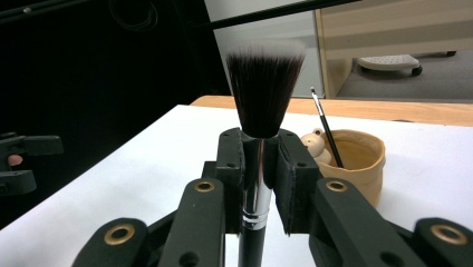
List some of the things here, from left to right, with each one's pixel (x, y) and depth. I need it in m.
1. thin black paintbrush: [332, 145], 0.274 m
2. tan ceramic cup: [362, 154], 0.277 m

